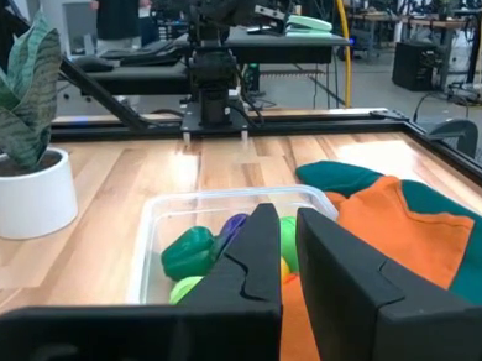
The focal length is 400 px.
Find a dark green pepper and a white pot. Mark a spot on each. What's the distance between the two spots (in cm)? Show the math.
Dark green pepper: pixel (187, 257), depth: about 34.7 cm
White pot: pixel (30, 200), depth: about 43.1 cm
Difference across the image: about 18.5 cm
Depth difference = 43.1 - 34.7 = 8.4 cm
Distance = sqrt(difference across the image^2 + depth difference^2) = sqrt(18.5^2 + 8.4^2) = 20.3 cm
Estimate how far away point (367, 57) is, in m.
5.925
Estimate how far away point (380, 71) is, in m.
5.855
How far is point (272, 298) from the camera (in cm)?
6.0
